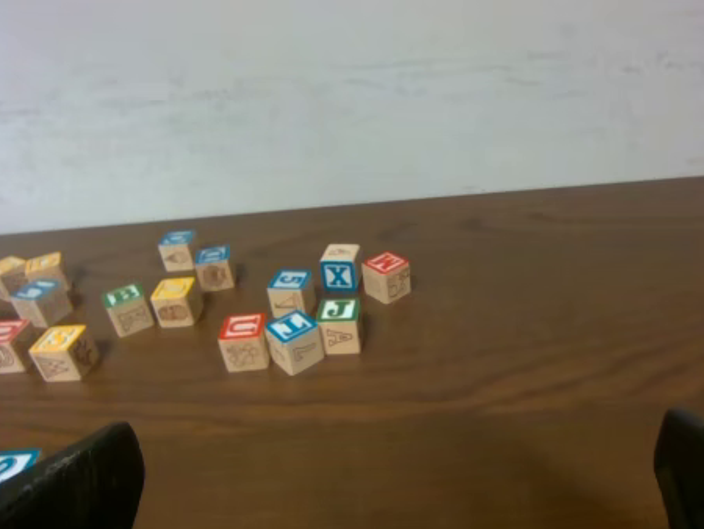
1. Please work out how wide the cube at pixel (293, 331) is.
Roughly 40 mm
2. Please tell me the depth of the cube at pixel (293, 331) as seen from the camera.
Roughly 358 mm
